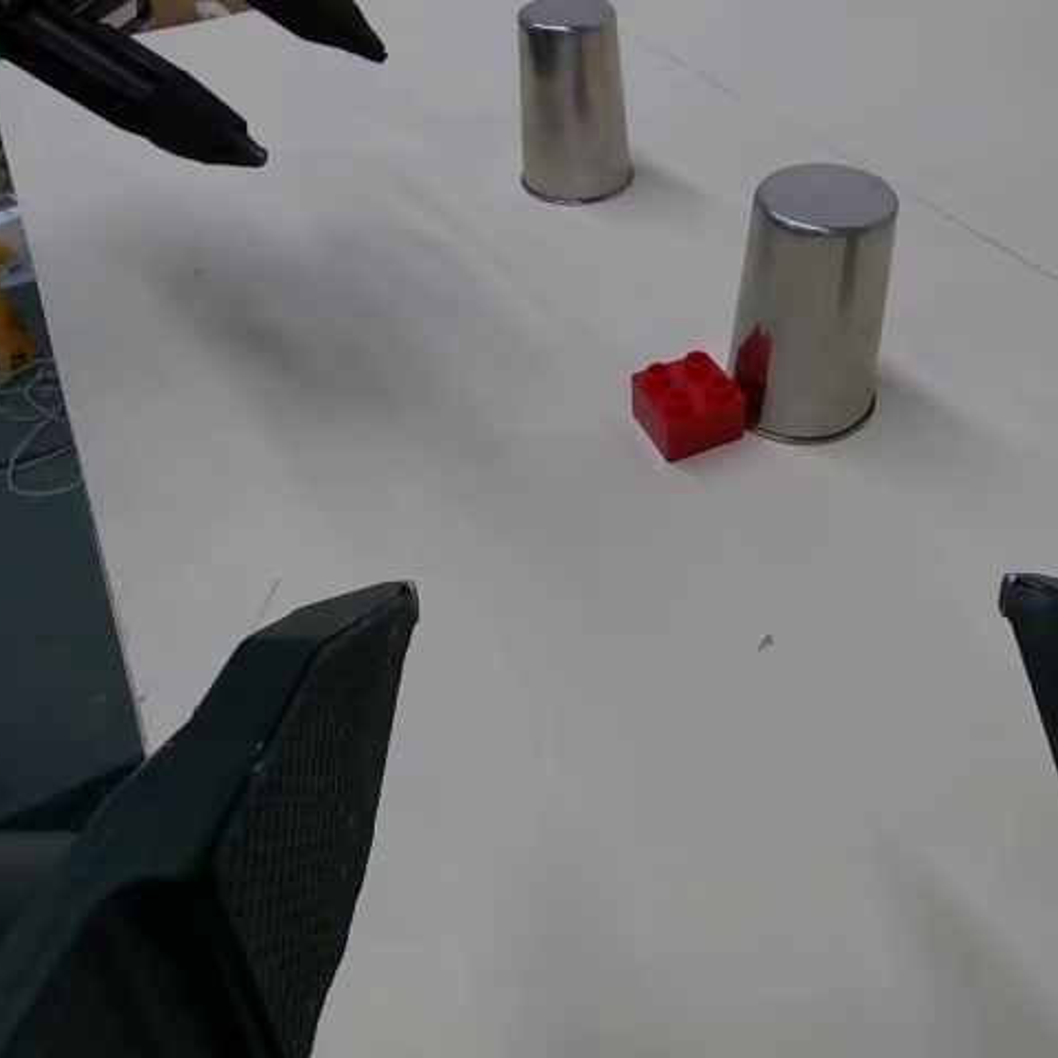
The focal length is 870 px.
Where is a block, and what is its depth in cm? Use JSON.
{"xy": [688, 406], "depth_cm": 29.8}
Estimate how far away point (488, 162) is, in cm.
46.0
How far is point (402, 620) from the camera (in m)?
0.100
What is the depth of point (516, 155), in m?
0.463
